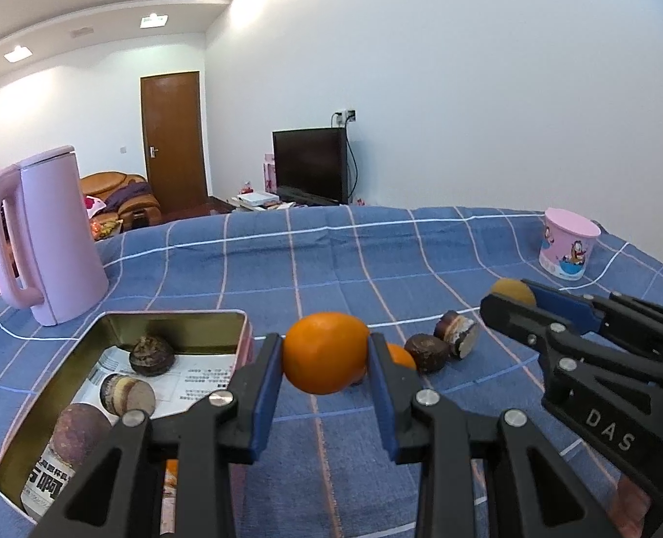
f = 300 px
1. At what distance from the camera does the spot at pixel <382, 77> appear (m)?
1.312
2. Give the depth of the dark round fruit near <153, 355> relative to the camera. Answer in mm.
205
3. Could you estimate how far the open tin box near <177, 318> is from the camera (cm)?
22.0
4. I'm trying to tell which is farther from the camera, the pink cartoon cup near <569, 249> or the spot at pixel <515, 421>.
pink cartoon cup near <569, 249>
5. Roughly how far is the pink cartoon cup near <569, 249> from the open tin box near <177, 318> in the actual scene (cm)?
49.0
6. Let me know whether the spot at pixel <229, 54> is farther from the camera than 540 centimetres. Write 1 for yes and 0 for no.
0
